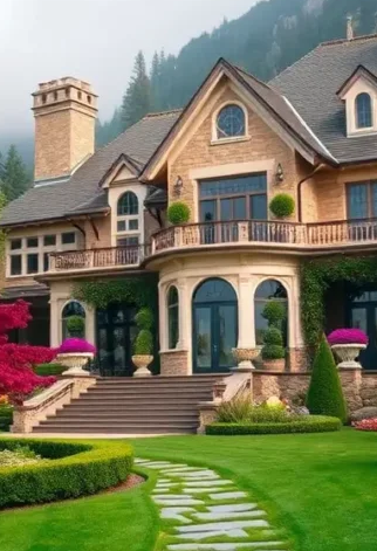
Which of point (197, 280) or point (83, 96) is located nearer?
point (197, 280)

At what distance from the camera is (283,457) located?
15.4m

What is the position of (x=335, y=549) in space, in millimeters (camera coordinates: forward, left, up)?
(7574, -1251, -2330)

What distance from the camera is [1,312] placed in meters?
12.0

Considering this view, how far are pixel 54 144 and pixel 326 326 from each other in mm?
17745

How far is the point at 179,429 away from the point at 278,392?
4884 millimetres

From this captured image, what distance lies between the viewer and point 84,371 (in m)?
30.1

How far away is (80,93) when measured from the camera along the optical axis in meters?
41.9

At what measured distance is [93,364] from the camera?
3401cm

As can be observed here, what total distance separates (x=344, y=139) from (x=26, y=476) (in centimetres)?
2242

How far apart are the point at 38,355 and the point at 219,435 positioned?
963cm

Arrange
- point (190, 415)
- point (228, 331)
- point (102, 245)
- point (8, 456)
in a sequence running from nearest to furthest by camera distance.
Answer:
1. point (8, 456)
2. point (190, 415)
3. point (228, 331)
4. point (102, 245)

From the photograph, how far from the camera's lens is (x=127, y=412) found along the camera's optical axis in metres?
25.2

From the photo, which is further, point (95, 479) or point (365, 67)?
point (365, 67)

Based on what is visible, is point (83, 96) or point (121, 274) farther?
point (83, 96)

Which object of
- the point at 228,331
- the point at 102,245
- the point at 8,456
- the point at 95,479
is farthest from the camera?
the point at 102,245

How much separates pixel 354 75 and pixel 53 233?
14816 millimetres

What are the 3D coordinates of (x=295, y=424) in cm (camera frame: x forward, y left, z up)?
(2111, -254, -352)

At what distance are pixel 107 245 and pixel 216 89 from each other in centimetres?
807

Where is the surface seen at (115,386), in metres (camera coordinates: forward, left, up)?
(27.97, 2.28, -3.47)

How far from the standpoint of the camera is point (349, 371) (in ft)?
82.4

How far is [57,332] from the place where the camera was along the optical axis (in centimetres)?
3499

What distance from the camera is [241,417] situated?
22731mm
